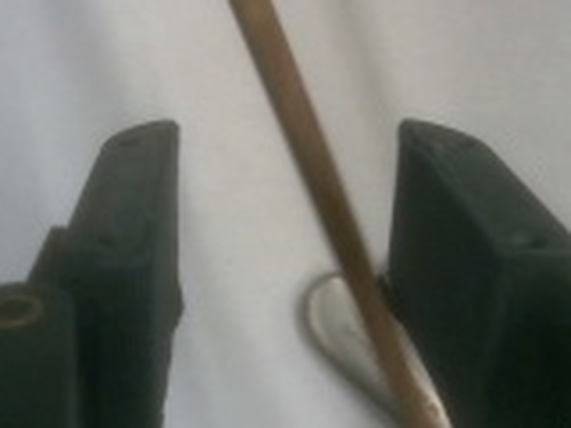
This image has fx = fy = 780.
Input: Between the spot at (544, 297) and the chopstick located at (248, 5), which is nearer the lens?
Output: spot at (544, 297)
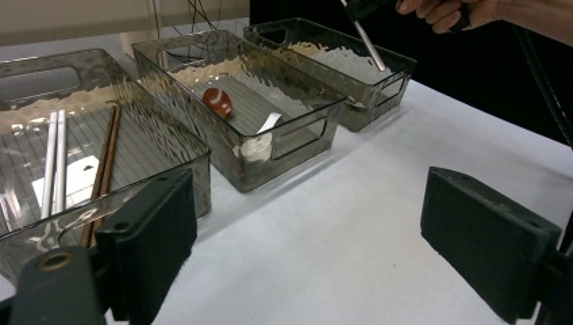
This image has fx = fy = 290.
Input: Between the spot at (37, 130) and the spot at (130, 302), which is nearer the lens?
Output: spot at (130, 302)
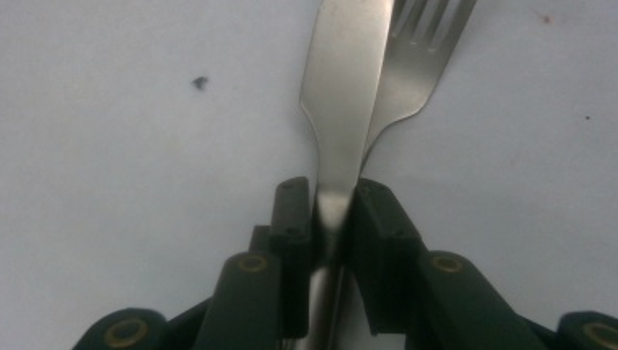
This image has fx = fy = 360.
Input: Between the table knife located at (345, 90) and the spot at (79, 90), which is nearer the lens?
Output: table knife located at (345, 90)
